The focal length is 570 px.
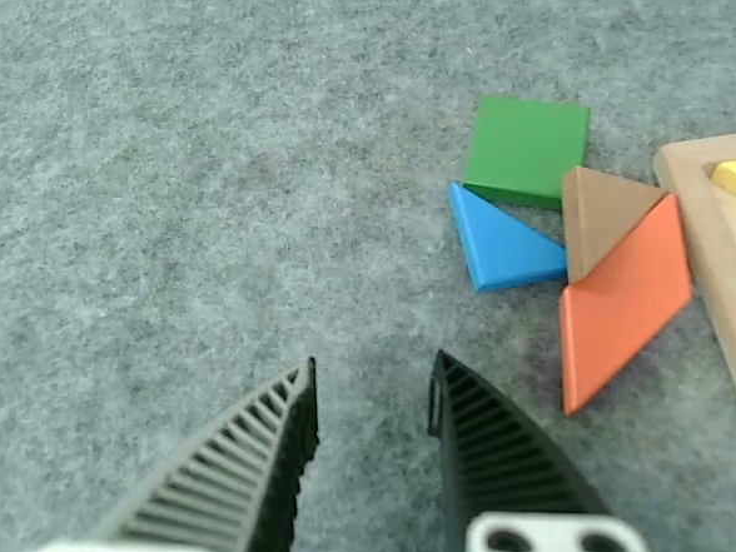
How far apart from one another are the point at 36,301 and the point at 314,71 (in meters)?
0.111

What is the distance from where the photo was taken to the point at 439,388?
0.387 ft

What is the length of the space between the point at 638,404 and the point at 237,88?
15.1 centimetres

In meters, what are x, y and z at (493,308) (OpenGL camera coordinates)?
(0.035, -0.009, -0.157)

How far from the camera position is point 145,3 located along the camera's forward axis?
0.686 feet

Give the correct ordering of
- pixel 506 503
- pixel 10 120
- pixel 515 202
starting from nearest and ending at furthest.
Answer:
1. pixel 506 503
2. pixel 515 202
3. pixel 10 120

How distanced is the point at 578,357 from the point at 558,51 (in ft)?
0.362

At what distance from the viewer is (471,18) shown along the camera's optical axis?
0.199m

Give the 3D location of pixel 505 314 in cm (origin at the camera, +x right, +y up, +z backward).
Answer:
(3.8, -1.1, -15.6)

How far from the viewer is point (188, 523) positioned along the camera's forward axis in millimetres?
80

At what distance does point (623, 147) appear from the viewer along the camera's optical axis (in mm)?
179

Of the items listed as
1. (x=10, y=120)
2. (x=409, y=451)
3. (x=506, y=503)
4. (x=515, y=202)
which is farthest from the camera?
(x=10, y=120)

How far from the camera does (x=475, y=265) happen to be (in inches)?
6.03

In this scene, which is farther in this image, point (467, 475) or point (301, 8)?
point (301, 8)

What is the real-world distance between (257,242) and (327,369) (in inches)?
1.66

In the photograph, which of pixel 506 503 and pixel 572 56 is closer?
pixel 506 503

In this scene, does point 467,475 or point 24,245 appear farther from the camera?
point 24,245

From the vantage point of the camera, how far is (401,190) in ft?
0.559

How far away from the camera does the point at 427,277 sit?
16.0cm

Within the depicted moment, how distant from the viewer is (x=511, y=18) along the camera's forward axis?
200 mm

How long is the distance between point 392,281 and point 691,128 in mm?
110

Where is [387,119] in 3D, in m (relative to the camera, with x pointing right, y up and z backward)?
(0.006, 0.050, -0.181)

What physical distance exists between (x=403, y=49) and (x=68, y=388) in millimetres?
147
